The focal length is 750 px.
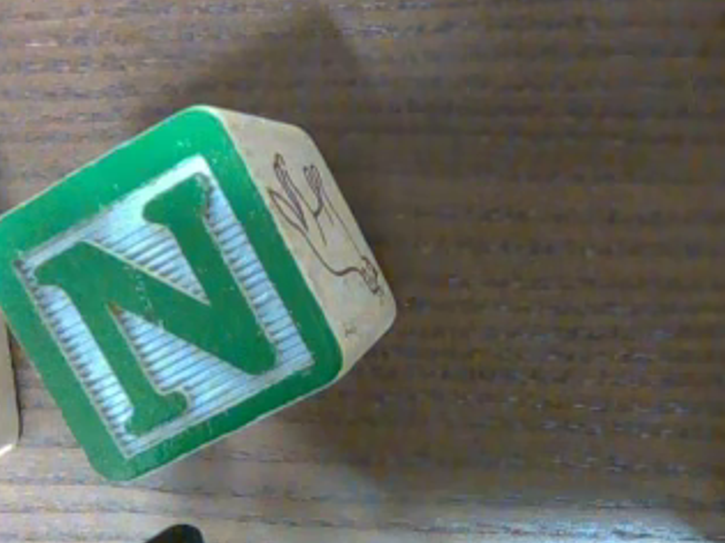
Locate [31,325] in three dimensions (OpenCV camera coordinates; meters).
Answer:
(-0.032, 0.005, 0.078)

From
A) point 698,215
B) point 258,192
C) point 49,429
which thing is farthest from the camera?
point 49,429

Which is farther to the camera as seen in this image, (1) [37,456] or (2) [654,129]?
(1) [37,456]

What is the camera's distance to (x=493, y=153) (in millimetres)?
97

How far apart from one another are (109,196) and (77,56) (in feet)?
0.139

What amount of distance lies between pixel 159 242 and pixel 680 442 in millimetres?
70

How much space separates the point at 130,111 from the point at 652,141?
0.070 metres

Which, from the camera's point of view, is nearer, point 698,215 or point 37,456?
point 698,215

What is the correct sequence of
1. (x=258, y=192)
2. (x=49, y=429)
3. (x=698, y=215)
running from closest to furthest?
(x=258, y=192) → (x=698, y=215) → (x=49, y=429)

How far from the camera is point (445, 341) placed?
0.101m

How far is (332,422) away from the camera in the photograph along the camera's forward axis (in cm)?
10.6

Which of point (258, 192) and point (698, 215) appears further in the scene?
point (698, 215)

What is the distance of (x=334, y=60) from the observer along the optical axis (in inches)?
3.94

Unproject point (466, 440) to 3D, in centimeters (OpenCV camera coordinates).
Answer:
(1.4, 2.4, 10.2)

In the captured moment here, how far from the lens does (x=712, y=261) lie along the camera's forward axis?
9.2 cm

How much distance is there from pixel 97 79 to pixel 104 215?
40mm

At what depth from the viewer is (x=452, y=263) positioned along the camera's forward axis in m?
0.100

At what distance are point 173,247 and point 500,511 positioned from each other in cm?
5.9

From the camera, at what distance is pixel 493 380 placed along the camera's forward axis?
0.100 metres

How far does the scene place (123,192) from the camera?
0.243ft

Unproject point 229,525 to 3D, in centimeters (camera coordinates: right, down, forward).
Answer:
(-1.9, 3.7, 11.2)

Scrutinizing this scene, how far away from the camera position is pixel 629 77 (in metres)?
0.092
